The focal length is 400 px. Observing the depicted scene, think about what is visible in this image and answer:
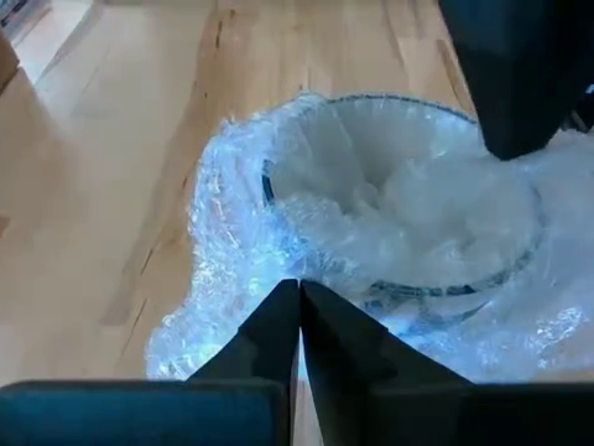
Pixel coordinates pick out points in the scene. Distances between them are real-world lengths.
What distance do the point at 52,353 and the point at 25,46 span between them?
0.318m

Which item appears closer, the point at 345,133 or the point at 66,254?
the point at 345,133

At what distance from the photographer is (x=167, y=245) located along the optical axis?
0.234 metres

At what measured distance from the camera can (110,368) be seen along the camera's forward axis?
7.35 inches

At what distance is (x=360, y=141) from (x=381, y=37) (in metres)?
0.298

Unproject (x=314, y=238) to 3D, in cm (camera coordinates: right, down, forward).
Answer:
(0.5, 0.5, 12.0)

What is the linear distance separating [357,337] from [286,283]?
0.033m

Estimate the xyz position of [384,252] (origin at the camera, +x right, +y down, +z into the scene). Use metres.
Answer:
(0.026, 0.009, 0.125)

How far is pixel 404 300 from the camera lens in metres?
0.115

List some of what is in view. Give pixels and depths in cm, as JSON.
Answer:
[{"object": "mug", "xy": [407, 212], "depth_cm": 14.0}]

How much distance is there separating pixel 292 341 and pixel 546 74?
0.095 metres

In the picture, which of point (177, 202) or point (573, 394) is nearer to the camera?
point (573, 394)

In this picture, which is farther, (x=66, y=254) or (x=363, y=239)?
(x=66, y=254)

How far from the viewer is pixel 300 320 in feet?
0.281

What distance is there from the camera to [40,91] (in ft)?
1.043

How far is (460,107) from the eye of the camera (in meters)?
0.338

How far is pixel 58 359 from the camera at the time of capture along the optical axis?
0.187 m

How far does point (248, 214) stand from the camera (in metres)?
0.133
